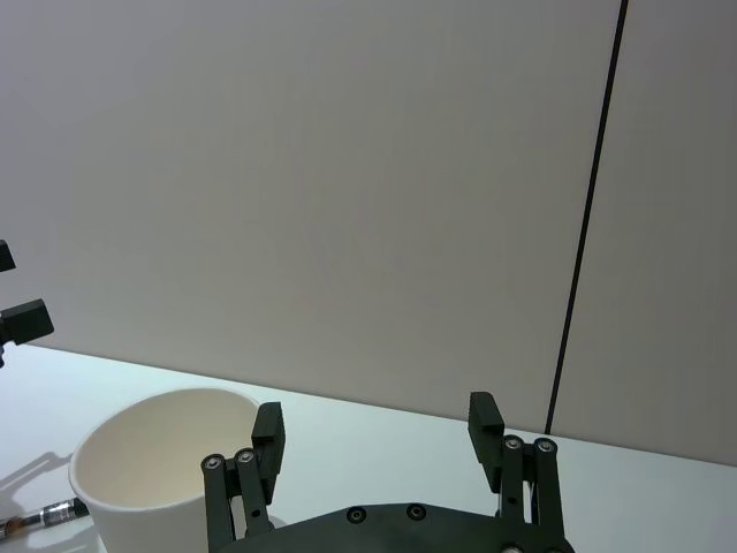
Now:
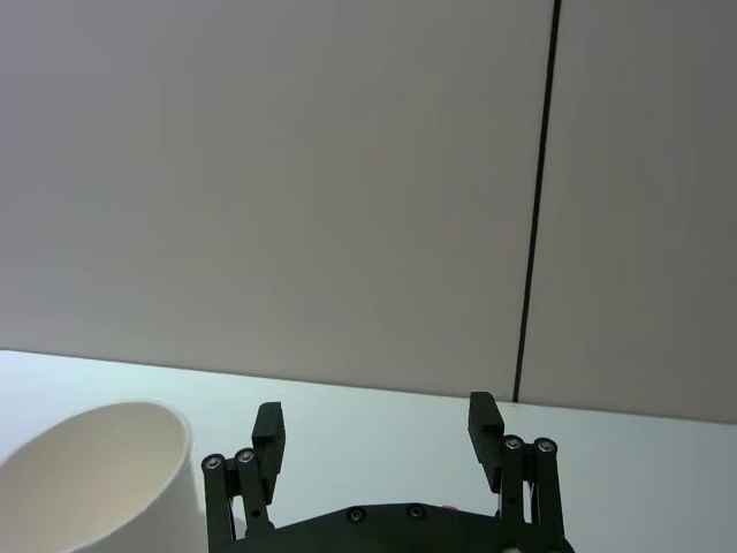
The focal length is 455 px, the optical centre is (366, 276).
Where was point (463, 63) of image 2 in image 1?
[526, 109]
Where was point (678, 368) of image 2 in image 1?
[712, 408]
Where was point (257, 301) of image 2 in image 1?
[304, 314]
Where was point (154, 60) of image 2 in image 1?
[243, 86]
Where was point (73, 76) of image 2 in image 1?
[165, 95]
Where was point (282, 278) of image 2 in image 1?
[332, 293]
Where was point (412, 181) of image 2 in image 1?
[468, 211]
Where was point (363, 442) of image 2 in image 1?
[399, 459]
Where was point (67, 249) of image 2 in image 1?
[128, 252]
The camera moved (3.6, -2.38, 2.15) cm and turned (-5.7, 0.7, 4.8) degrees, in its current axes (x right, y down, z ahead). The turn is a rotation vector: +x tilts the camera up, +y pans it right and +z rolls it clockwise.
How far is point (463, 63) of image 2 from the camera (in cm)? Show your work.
Match in image 1: (526, 109)
Lens distortion: small
With the camera's turn undone = (526, 109) rotated by (5.7, -0.7, -4.8) degrees = (510, 43)
Disparity in x = 510 − 463 = 47 px
Pixels from centre = 510 − 366 = 144 px
Depth = (focal length × move right − pixels from centre × move ahead) ÷ disparity = (455 × 3.6 − 144 × 2.15) ÷ 47 = (1638 − 309.6) ÷ 47 = 1328.4 ÷ 47 = 28.3 cm
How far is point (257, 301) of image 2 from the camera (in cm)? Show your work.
Match in image 1: (304, 314)
Lens distortion: small
With the camera's turn undone = (304, 314) rotated by (5.7, -0.7, -4.8) degrees = (300, 274)
Disparity in x = 300 − 257 = 43 px
Pixels from centre = 300 − 366 = -66 px
Depth = (focal length × move right − pixels from centre × move ahead) ÷ disparity = (455 × 3.6 − (-66) × 2.15) ÷ 43 = (1638 − (-141.9)) ÷ 43 = 1779.9 ÷ 43 = 41.4 cm
